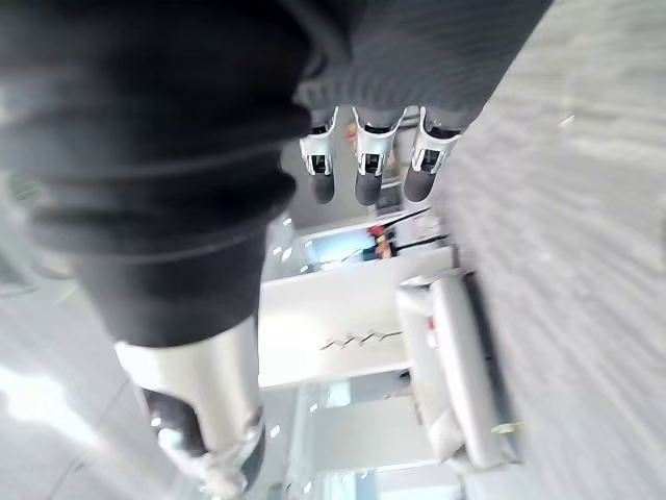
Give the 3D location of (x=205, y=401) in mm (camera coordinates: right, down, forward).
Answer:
(-34, 40, 90)

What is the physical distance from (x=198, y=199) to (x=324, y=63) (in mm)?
40

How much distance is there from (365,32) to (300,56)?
0.050 ft

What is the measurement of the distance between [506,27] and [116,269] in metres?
0.099

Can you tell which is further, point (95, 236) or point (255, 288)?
point (255, 288)

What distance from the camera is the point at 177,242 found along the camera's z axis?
0.065 metres

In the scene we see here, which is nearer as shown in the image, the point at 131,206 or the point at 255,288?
the point at 131,206

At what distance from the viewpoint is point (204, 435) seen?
95 millimetres

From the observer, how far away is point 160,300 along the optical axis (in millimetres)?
74

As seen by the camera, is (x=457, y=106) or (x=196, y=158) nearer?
(x=196, y=158)

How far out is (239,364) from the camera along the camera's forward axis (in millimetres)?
92

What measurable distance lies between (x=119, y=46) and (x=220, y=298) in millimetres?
53

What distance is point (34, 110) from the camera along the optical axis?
51 millimetres

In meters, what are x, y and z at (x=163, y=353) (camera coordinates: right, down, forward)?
(-0.043, 0.024, 0.083)

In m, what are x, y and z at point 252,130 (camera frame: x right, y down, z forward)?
(-0.014, -0.025, 0.061)

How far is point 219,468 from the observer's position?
10.1cm

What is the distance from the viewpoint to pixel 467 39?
69 mm

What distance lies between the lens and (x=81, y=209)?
62 millimetres

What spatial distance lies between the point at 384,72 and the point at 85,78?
60 mm

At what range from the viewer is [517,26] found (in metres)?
0.067
